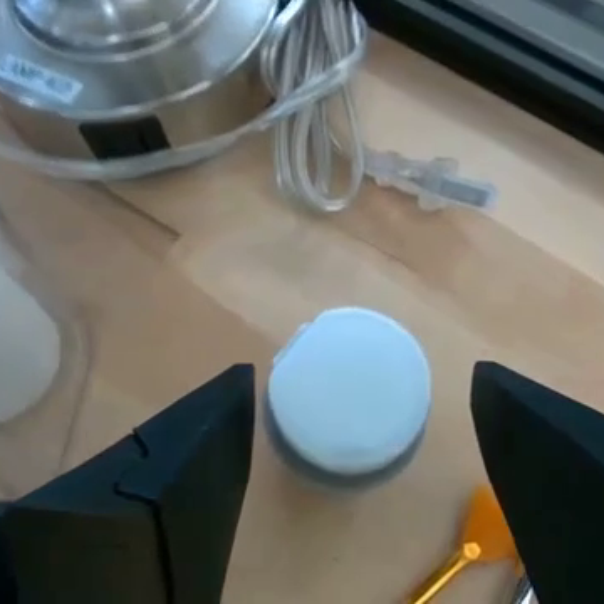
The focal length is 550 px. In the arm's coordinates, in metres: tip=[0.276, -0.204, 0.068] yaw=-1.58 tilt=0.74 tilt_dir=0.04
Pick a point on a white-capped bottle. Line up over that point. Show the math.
White-capped bottle: at (348, 390)
Going straight down, the gripper lands at: (376, 390)
Error right in the picture ≈ -0.006 m
Error up in the picture ≈ -0.005 m
Picture right, in the arm's axes = (cos(yaw), sin(yaw)) = (cos(-1.58), sin(-1.58)) = (-0.009, -1.000)
Picture up, in the arm's axes = (-sin(yaw), cos(yaw)) = (1.000, -0.009)
Move = error right × picture right + error up × picture up = -0.006 × (-0.009, -1.000) + (-0.005) × (1.000, -0.009) = (-0.005, 0.006) m
Goal = tip + move = (0.276, -0.204) + (-0.005, 0.006) = (0.271, -0.198) m
Distance to move = √((-0.005)² + 0.006²) = 0.008 m
Lined up before moving (within 0.02 m)? 0.008 < 0.02, so yes
